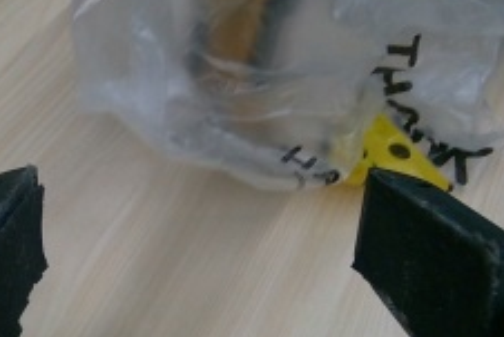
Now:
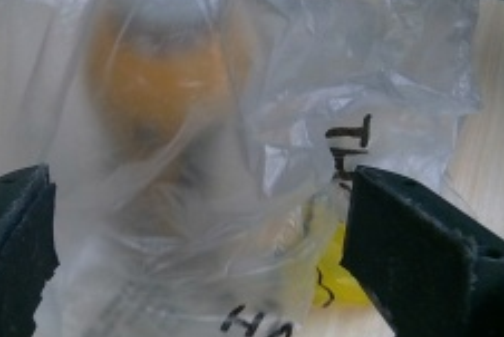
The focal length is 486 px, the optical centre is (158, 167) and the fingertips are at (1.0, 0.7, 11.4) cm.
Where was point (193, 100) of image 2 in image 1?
out of view
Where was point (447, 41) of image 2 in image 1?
out of view
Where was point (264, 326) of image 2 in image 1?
[317, 164]
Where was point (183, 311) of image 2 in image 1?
[251, 139]
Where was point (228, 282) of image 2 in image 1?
[288, 126]
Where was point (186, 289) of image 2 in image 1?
[255, 123]
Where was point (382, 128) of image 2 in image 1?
[430, 50]
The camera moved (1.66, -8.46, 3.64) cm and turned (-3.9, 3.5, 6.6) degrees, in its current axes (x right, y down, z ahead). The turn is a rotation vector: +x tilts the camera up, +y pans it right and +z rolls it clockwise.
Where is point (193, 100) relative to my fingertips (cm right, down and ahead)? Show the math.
Same point in image 1: out of view, so can't triangulate
Depth ≈ 16.0 cm
Right of the camera = (x - centre x) * depth / focal length = (193 - 158) * 16.0 / 486 = 1.2 cm
Down from the camera = (y - centre y) * depth / focal length = (100 - 167) * 16.0 / 486 = -2.2 cm
From the fingertips = (right, down, depth) - fingertips = (1.2, -2.2, 16.0) - (1.0, 0.7, 11.4) = (0.2, -2.9, 4.6) cm
Between the fingers? no
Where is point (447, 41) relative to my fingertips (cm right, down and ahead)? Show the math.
Same point in image 1: out of view, so can't triangulate
Depth ≈ 27.0 cm
Right of the camera ≈ 16.2 cm
Down from the camera ≈ -7.1 cm
From the fingertips = (right, down, depth) - fingertips = (16.2, -7.1, 27.0) - (1.0, 0.7, 11.4) = (15.2, -7.8, 15.6) cm
Between the fingers? no
